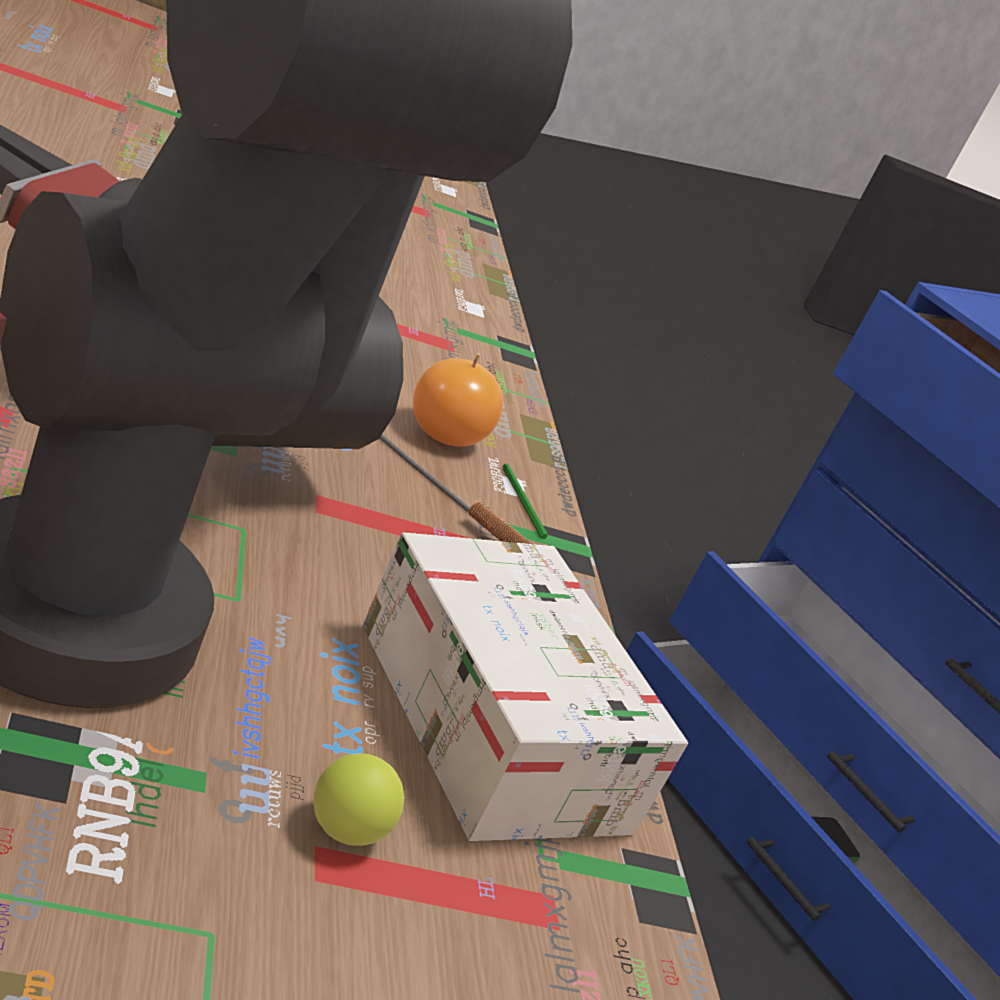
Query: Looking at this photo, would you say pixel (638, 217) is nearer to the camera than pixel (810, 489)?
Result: Nope
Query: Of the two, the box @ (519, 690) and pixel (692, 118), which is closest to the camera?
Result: The box @ (519, 690)
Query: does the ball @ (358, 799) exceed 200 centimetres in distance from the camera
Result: Nope
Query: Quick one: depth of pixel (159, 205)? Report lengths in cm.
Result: 54.2 centimetres
